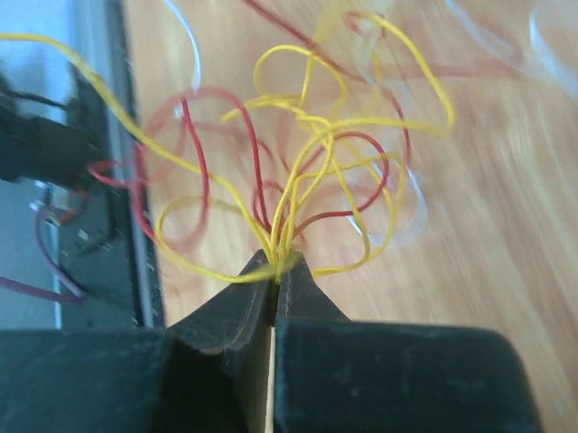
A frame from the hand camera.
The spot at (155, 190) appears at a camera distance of 0.357 m.
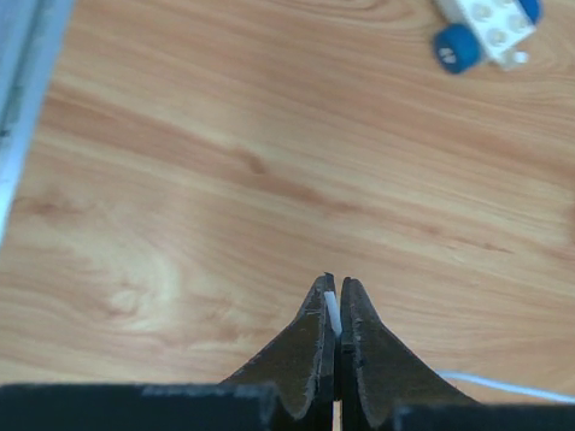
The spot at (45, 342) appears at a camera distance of 0.284 m.
